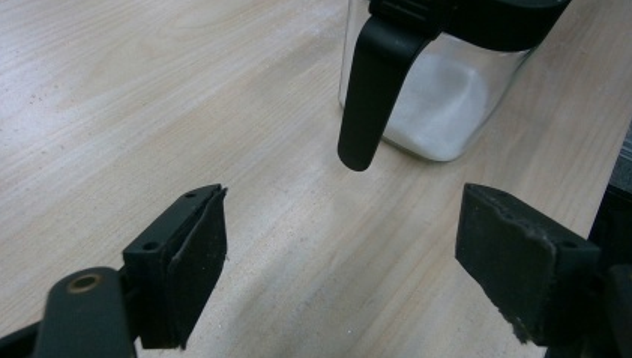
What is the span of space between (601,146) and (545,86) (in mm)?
49

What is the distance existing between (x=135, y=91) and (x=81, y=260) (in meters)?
0.10

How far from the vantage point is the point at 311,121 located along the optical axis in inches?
6.92

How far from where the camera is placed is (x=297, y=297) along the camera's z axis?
0.13 metres

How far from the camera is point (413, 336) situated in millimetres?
120

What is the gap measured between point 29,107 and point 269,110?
0.13 metres

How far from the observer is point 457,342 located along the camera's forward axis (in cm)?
11.9

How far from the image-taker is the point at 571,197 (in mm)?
156

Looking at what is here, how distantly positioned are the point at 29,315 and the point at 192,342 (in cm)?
6.1

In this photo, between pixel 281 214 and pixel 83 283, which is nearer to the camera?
pixel 83 283

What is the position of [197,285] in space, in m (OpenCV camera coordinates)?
(-0.028, 0.025, 0.076)

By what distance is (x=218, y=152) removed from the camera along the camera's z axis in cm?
16.2

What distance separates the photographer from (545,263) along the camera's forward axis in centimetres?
6.4

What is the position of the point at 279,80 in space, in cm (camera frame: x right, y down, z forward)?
(-2.1, -5.8, 19.3)

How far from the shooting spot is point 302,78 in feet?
0.64

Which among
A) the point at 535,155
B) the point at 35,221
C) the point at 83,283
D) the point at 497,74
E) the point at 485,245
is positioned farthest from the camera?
the point at 535,155

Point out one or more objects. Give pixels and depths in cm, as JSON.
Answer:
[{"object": "jar", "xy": [440, 97], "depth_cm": 13.0}]

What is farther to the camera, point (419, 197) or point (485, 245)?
point (419, 197)
